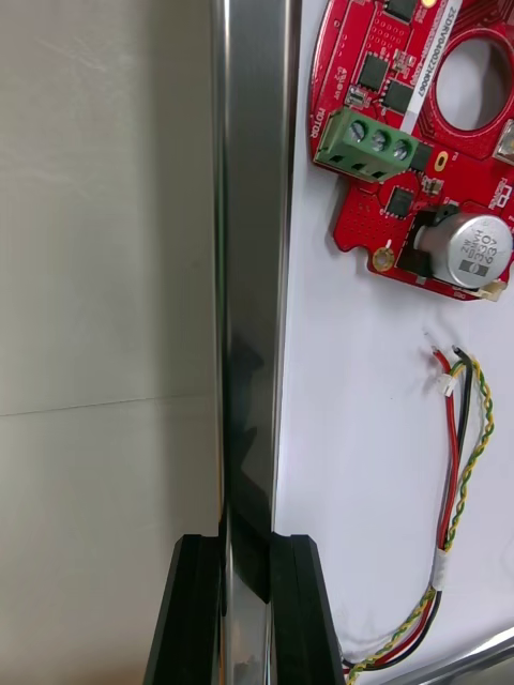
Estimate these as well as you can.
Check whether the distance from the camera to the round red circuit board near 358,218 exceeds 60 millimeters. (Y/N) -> Y.
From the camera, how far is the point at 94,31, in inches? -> About 3.9 inches.
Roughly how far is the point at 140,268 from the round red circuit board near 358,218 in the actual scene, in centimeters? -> My estimate is 7.0 centimeters.
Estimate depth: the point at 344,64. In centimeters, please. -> About 11.6 centimeters.
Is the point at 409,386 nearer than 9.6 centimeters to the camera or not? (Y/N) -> N.
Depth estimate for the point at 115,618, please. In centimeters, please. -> 17.7 centimeters, roughly.
